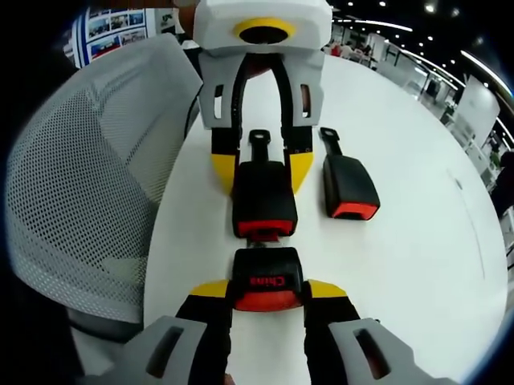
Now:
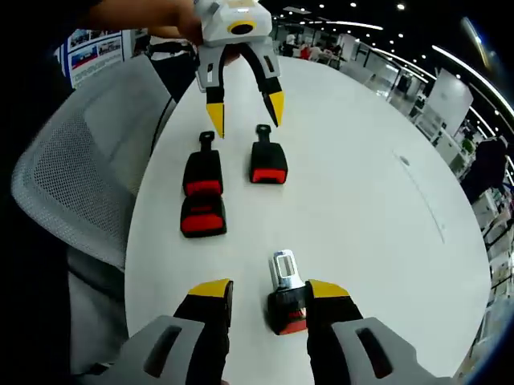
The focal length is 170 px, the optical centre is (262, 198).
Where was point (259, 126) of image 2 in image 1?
[323, 131]
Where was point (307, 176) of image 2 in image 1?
[385, 206]
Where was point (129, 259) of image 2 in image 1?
[152, 314]
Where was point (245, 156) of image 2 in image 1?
[313, 172]
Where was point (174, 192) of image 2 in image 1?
[216, 221]
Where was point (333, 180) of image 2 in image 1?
[407, 211]
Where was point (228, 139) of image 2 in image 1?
hidden
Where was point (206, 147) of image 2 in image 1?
[260, 154]
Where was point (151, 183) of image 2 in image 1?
[179, 202]
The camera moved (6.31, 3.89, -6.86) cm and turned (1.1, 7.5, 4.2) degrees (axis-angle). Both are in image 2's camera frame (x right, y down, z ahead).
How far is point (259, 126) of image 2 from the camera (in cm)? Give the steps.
Match in image 1: (323, 131)
Lens distortion: too large to triangulate
Depth ~ 32.9 cm
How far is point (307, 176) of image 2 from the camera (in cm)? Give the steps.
Match in image 1: (385, 206)
Lens distortion: too large to triangulate
Depth ~ 26.8 cm
